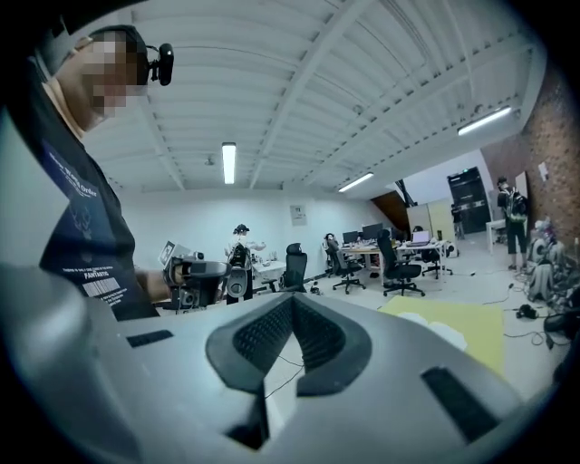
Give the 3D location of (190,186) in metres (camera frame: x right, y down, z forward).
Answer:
(-2.557, -1.104, 2.985)

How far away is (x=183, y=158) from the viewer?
2051mm

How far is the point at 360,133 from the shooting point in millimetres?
2035

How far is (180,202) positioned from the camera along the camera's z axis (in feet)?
9.36

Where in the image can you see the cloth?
(476, 326)

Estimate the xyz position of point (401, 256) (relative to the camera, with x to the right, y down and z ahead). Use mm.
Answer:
(2096, 509, 2165)

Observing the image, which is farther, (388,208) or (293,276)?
(388,208)

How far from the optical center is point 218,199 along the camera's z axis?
3222 millimetres

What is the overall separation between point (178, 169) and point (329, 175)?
3862 millimetres

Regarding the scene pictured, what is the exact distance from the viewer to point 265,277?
2.69m

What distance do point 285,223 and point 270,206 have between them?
619 mm

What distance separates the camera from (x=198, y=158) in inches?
86.36

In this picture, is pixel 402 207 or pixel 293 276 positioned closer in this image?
pixel 293 276

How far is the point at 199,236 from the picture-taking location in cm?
293.1

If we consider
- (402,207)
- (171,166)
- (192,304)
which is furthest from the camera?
(402,207)

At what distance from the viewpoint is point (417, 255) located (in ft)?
10.31

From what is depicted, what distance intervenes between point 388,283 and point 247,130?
144.18 inches

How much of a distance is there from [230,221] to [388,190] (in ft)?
19.01
